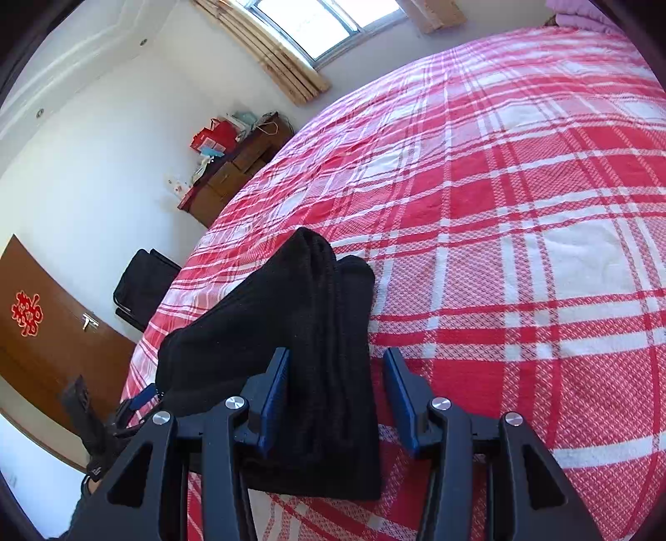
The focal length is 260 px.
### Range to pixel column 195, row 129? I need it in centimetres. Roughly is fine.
That's 196 cm.

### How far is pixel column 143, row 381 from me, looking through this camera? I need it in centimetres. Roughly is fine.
The depth is 34 cm.

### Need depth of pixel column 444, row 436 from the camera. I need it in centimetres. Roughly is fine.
Depth: 6 cm.

